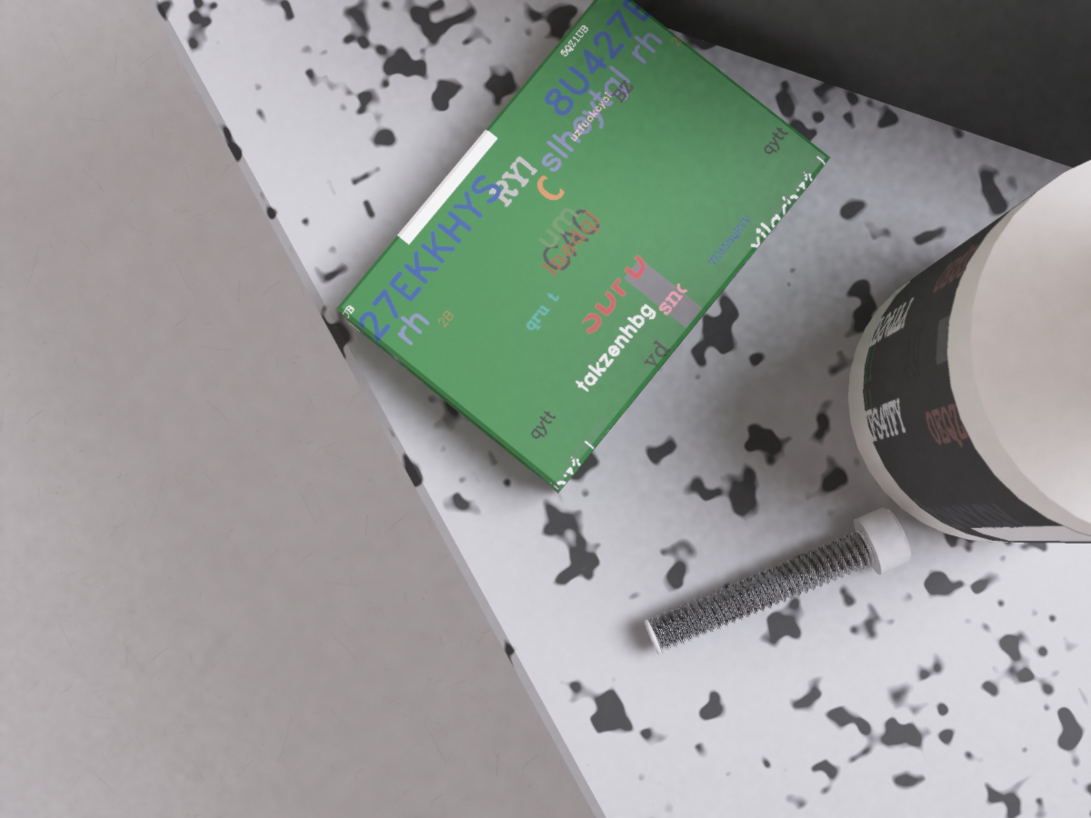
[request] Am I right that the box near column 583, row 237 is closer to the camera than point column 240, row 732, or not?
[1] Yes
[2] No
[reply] 1
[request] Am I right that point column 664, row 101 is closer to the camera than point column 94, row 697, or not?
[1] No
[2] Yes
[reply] 2
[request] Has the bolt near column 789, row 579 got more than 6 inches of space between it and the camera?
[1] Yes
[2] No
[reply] 1
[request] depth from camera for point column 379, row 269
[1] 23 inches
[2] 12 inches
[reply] 2
